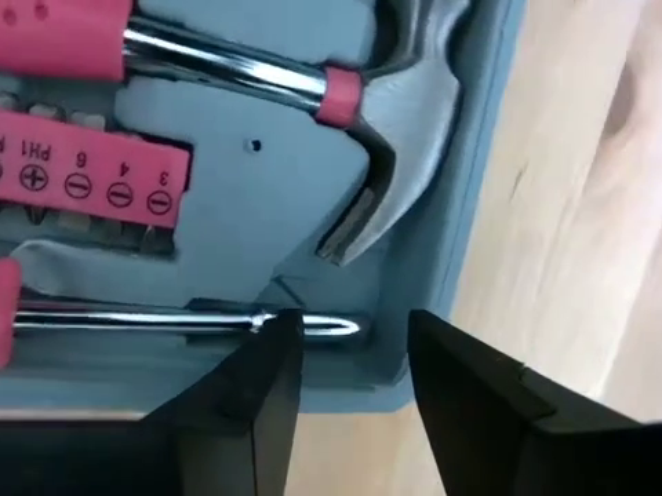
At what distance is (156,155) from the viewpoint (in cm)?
9.5

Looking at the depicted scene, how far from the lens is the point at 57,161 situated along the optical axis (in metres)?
0.090

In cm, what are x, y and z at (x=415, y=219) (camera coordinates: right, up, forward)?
(2.3, 0.8, 12.2)

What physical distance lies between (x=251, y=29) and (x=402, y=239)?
0.065 m

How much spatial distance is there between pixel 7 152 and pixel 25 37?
23 mm

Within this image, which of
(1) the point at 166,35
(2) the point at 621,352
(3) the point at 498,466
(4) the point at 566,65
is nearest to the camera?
(3) the point at 498,466

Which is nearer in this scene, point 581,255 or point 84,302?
point 84,302

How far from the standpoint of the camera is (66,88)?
94mm

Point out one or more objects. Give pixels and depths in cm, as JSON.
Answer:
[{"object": "hammer", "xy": [385, 131], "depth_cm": 10.9}, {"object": "pink bit holder", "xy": [42, 164], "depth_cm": 9.0}]

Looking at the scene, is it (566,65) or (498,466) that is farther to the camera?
(566,65)

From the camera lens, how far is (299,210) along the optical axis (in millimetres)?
110

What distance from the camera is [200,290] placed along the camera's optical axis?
0.108m

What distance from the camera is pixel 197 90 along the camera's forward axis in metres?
0.096

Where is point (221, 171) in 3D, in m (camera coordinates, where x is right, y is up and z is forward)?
(-0.025, 0.018, 0.102)

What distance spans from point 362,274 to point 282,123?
0.153 feet

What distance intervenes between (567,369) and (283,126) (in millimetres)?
147

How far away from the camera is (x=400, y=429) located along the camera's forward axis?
15.3 centimetres

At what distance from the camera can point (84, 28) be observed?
0.084m
